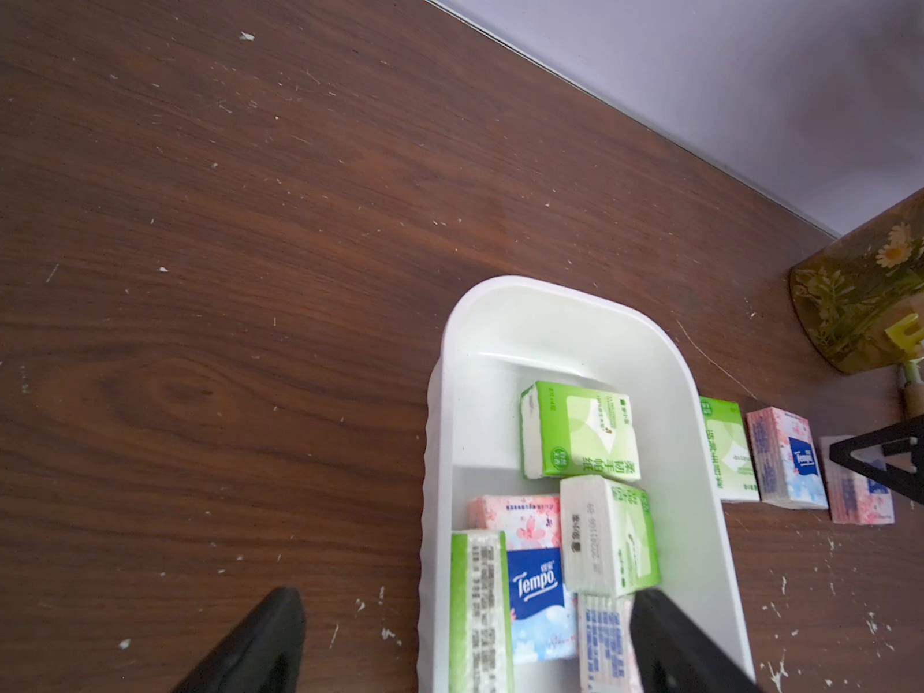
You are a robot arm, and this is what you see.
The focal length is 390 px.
How far should the end effector advance along its axis to be level with the green packet located at x=577, y=422?
[A] 22.6 inches
[B] 10.9 inches
[C] 2.5 inches
[D] 5.2 inches
D
Quick check: fingertips to the white storage box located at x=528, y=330, along the approach axis, how far?
[A] 16.3 inches
[B] 10.3 inches
[C] 4.2 inches
[D] 6.6 inches
D
Can you confirm the jaws are lined up with the white storage box to within 2 inches?
[A] No
[B] Yes
B
Sighting down the gripper, is the green packet located at x=577, y=422 within 1 inch of that line?
[A] No
[B] Yes
A
